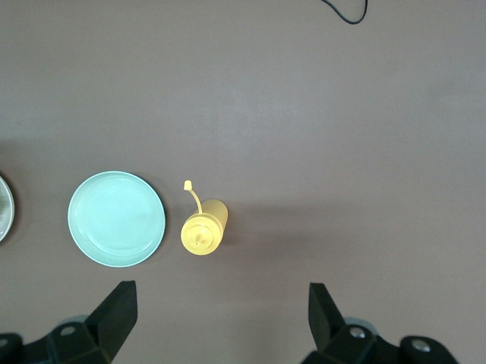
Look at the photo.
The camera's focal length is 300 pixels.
Along where the gripper points, the separation between its tips and the yellow squeeze bottle seen at (201, 234) is 266 mm.
